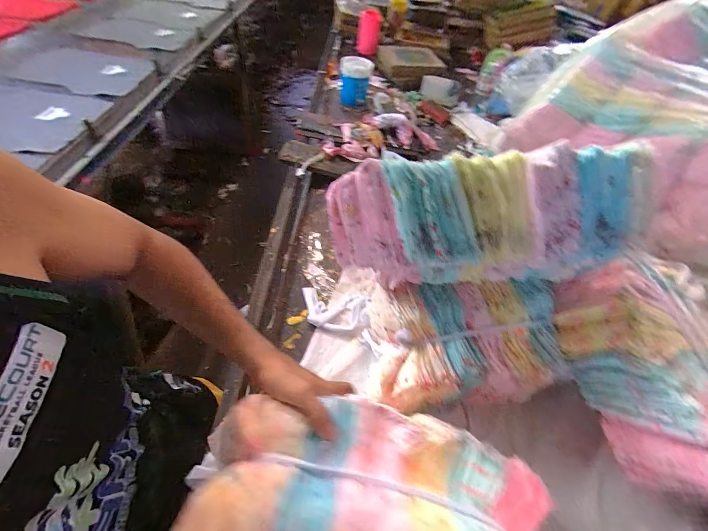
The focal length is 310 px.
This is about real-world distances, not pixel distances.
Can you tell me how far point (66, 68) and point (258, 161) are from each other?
1134 millimetres

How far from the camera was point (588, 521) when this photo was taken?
1.515 feet

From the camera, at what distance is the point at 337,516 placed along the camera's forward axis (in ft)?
0.939

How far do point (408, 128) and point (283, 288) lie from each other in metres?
0.708

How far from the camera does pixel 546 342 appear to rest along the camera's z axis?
521 mm

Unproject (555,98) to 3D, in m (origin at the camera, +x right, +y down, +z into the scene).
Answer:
(0.517, -0.427, 0.787)

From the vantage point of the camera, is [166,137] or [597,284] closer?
[597,284]

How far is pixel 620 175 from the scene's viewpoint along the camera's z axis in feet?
1.207

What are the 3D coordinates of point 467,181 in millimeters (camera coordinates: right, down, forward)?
(135, -100, 363)

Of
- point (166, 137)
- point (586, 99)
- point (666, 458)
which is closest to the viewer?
point (666, 458)

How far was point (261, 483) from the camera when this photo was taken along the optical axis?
296 mm

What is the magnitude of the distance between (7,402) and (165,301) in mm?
194

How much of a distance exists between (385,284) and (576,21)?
1773 millimetres

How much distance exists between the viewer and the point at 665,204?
2.450ft

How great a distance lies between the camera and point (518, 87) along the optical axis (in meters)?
1.115

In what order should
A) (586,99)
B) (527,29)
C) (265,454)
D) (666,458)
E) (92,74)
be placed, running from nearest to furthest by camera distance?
(265,454) < (666,458) < (586,99) < (92,74) < (527,29)

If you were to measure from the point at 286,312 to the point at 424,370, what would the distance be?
309 mm

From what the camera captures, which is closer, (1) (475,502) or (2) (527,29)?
(1) (475,502)

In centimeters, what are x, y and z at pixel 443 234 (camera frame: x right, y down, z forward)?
(10.5, -3.7, 36.1)

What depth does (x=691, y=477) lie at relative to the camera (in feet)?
1.273

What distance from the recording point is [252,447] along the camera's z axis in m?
0.338

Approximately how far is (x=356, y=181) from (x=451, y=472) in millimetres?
367

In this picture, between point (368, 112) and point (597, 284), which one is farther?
point (368, 112)
